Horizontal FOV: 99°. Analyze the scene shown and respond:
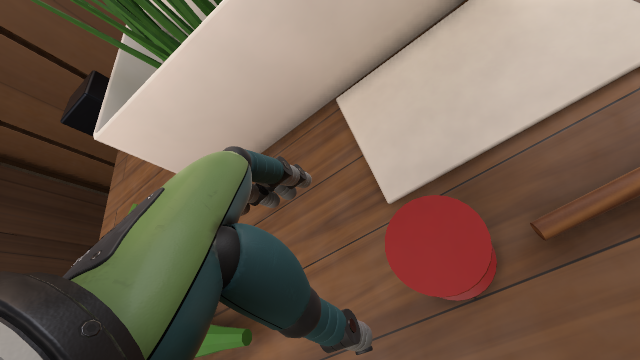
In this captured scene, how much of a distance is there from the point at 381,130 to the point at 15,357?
460 millimetres

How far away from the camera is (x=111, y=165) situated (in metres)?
2.165

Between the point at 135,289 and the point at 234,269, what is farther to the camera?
the point at 234,269

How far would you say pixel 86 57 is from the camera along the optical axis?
154.0 centimetres

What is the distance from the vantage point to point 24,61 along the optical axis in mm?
1474

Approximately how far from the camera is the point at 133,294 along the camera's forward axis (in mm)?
65

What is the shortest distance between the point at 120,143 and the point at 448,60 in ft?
1.954

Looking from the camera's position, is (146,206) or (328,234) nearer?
(146,206)

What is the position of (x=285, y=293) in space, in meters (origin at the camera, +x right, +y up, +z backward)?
(-0.013, -0.042, -0.102)

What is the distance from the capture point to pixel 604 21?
34.1cm

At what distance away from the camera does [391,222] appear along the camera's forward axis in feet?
0.993

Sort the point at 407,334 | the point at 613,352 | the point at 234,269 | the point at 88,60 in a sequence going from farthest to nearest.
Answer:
the point at 88,60 → the point at 407,334 → the point at 613,352 → the point at 234,269

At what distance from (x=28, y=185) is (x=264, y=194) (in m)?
2.499

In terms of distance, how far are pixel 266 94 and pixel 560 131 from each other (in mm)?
442

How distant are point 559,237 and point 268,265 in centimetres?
34.0

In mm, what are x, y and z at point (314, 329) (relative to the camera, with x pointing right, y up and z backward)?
(-2, -65, -119)

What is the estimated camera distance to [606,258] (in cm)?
26.8

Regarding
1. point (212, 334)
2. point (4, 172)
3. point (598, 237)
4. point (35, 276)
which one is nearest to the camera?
point (35, 276)

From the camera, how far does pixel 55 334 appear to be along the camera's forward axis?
0.160 feet

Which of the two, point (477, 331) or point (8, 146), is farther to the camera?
point (8, 146)

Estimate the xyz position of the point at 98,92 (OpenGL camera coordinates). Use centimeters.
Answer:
(-80.4, 31.8, -99.0)

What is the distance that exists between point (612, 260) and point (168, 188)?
1.266ft

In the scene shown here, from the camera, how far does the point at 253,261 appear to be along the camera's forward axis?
9.4 centimetres
